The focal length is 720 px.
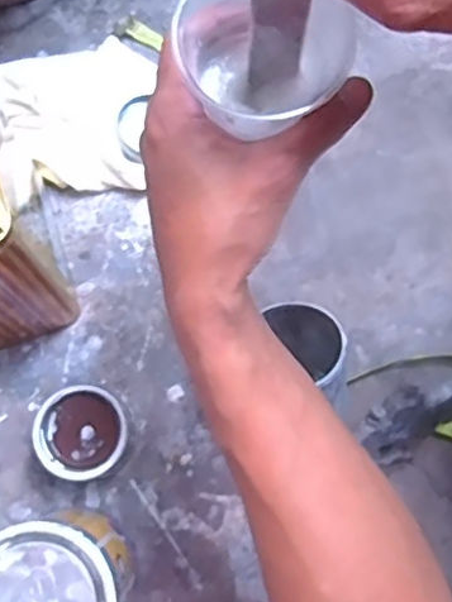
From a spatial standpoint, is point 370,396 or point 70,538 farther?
point 370,396

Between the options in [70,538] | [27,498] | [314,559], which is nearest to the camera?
[314,559]

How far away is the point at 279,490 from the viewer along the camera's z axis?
33.1cm

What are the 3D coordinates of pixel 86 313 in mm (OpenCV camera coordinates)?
(-131, 10, 676)

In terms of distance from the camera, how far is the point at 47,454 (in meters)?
0.573

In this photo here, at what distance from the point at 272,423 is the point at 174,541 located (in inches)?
13.31

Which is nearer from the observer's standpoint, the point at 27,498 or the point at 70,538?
the point at 70,538

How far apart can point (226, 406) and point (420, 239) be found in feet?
1.374

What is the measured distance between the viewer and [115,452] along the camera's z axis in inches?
22.91

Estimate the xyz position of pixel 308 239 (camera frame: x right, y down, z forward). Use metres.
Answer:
(0.079, -0.061, 0.687)

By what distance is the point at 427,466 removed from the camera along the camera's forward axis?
635 millimetres

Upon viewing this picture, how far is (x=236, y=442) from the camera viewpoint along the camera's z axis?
0.330 meters

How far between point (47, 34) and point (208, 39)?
0.468 m

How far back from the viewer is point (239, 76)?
0.346 metres

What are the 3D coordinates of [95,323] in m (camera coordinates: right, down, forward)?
(-0.122, 0.019, 0.674)

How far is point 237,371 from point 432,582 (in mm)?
136

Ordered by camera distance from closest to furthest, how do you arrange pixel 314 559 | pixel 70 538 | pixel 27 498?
pixel 314 559 < pixel 70 538 < pixel 27 498

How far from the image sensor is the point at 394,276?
0.677 metres

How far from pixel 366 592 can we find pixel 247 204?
0.590 feet

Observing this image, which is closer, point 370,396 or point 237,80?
point 237,80

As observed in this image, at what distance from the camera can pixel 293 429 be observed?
1.104 ft

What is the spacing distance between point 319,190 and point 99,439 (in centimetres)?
31.1

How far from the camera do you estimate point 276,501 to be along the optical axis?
1.087ft
